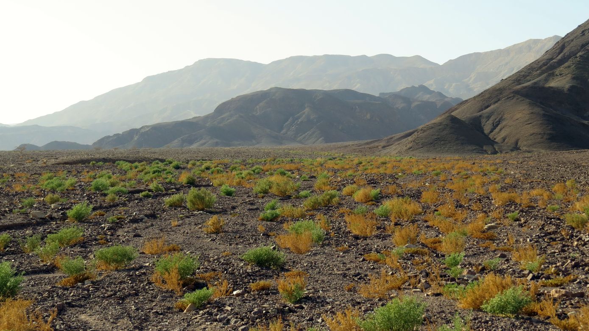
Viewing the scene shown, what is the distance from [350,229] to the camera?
1166 cm

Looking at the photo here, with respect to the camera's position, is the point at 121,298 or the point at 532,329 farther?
the point at 121,298

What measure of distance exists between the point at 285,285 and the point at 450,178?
19023 mm

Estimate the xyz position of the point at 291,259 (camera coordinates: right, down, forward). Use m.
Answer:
(-0.08, 2.18, 9.09)

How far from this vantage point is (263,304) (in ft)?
21.2

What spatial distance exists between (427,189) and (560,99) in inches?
2983

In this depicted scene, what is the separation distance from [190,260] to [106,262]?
6.76 feet

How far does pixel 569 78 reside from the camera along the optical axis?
3145 inches

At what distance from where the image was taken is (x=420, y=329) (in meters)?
5.22

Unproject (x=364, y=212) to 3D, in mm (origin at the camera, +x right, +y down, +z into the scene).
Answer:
(2448, 1622, 13570)

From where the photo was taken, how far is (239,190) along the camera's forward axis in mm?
20562

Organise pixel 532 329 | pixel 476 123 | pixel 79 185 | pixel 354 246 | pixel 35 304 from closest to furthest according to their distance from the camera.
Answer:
pixel 532 329 < pixel 35 304 < pixel 354 246 < pixel 79 185 < pixel 476 123

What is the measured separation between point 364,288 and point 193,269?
3325mm

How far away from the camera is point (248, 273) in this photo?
8.00 metres

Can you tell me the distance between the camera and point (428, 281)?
7137 mm

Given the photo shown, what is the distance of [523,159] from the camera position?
131 feet

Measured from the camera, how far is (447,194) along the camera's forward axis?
16812 mm

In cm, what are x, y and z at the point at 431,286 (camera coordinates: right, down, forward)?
(244, 216, 694)

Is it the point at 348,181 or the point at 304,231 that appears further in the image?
the point at 348,181

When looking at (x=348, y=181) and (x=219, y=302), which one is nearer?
(x=219, y=302)

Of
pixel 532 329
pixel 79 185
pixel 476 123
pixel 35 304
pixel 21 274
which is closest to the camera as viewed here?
pixel 532 329

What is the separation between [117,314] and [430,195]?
42.5 ft

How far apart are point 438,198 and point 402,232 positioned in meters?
6.68
